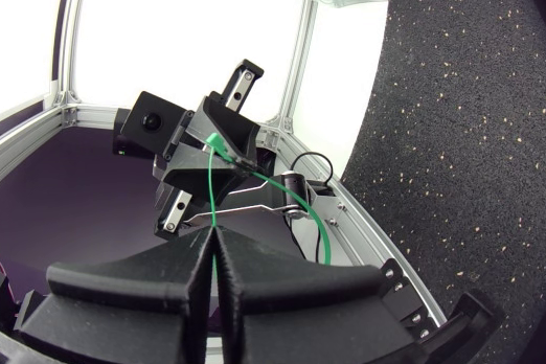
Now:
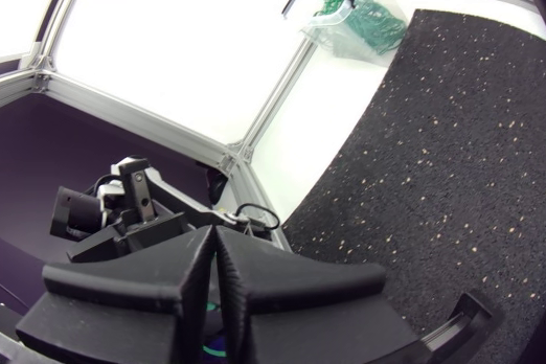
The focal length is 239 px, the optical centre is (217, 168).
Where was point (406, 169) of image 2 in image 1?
[436, 86]
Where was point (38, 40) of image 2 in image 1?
[54, 78]
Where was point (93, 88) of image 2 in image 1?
[122, 106]
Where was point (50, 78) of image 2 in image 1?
[78, 110]
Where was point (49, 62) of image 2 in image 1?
[72, 95]
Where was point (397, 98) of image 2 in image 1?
[406, 25]
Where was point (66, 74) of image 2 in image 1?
[92, 102]
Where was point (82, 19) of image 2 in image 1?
[89, 47]
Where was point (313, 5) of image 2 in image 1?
out of view
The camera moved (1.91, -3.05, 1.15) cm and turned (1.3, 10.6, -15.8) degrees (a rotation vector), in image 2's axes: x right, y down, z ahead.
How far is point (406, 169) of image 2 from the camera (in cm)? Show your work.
Same point in image 1: (436, 86)
Lens distortion: too large to triangulate
Estimated depth ≈ 26.9 cm
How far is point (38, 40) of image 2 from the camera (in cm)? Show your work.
Same point in image 1: (54, 78)
Lens distortion: too large to triangulate
Estimated depth ≈ 49.5 cm
